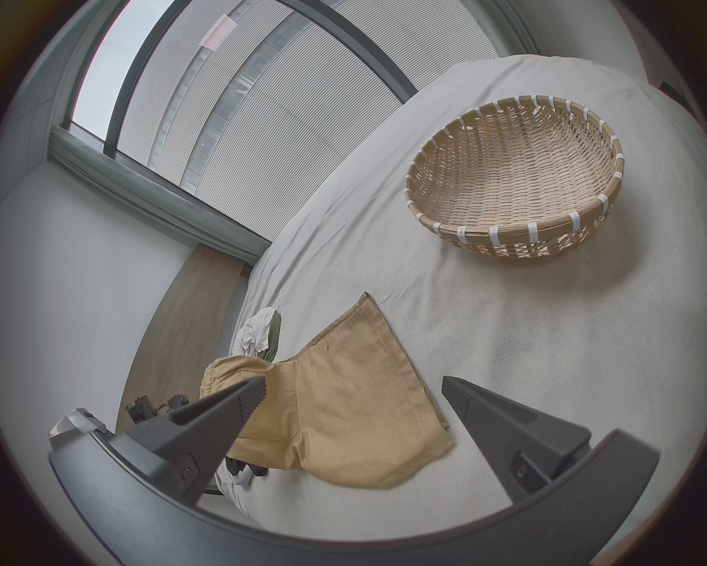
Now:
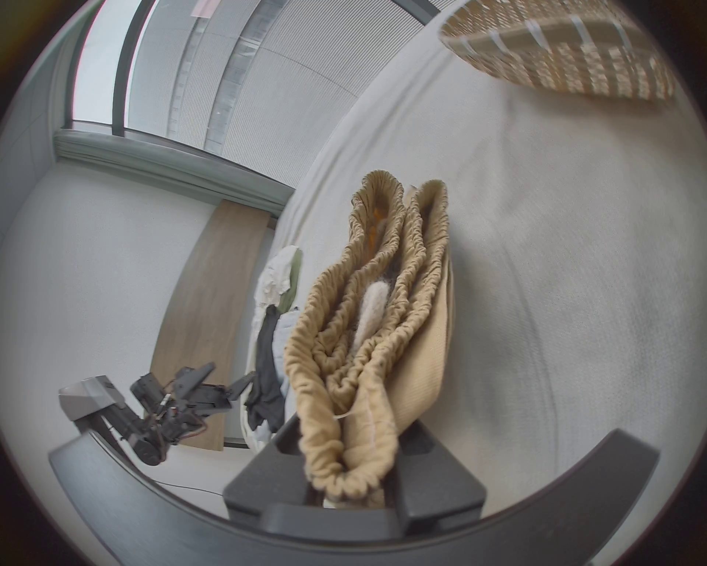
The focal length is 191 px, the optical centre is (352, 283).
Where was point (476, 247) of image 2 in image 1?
[408, 349]
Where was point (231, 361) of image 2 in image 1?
hidden
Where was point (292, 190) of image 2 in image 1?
[268, 243]
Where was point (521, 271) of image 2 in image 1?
[430, 367]
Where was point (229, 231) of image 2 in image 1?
[204, 277]
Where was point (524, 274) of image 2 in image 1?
[432, 369]
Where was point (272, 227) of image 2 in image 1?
[245, 276]
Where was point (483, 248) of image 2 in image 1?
[411, 351]
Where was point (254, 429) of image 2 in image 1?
[235, 474]
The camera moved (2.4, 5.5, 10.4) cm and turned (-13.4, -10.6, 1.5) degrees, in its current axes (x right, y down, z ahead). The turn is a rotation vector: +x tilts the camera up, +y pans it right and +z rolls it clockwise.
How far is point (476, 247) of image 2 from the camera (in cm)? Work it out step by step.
In image 1: (408, 349)
Lens distortion: too large to triangulate
Depth ~ 12.7 cm
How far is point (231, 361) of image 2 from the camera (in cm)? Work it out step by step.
In image 1: hidden, so can't triangulate
Depth ~ 78.9 cm
